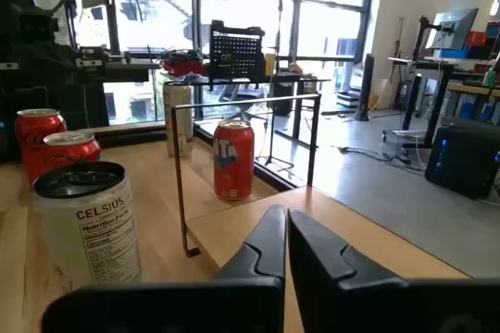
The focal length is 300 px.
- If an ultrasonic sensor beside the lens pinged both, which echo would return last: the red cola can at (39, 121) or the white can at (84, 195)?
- The red cola can
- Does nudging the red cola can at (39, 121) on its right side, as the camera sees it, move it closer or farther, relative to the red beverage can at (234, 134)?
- Farther
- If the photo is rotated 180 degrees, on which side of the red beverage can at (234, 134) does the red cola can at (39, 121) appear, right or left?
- Right
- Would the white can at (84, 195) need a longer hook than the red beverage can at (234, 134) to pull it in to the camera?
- No
